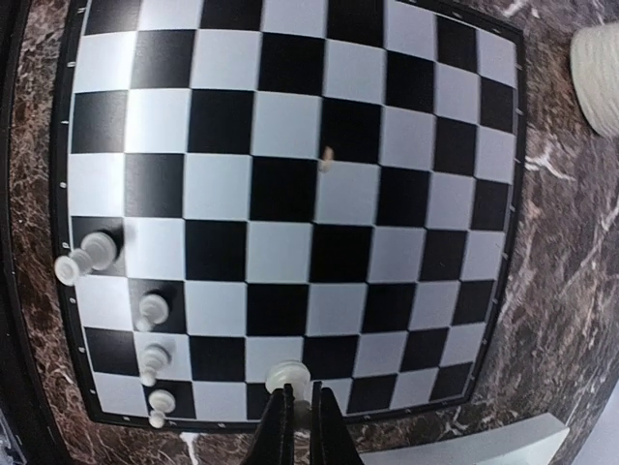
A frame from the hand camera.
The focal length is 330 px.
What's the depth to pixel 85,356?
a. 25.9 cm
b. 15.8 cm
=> b
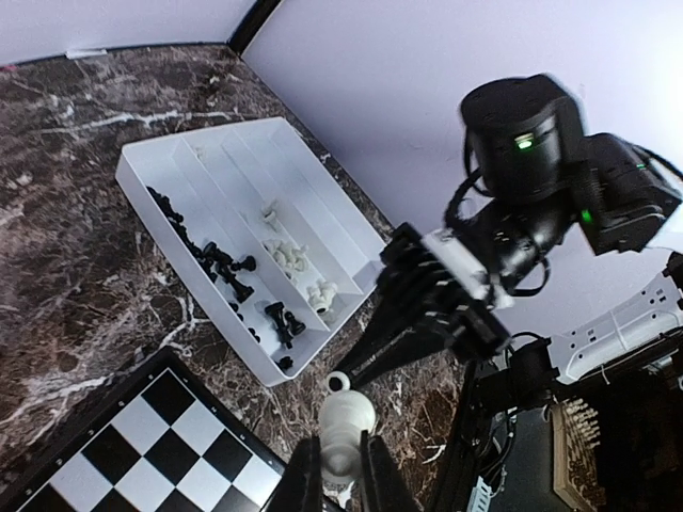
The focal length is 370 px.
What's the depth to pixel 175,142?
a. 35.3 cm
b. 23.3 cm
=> a
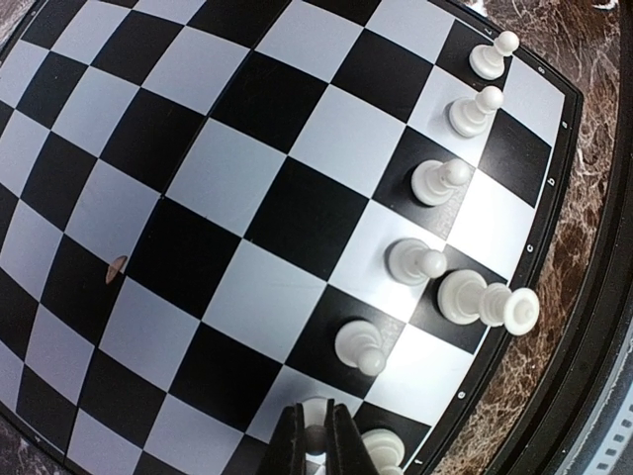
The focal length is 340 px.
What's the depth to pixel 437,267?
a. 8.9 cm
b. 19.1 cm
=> a
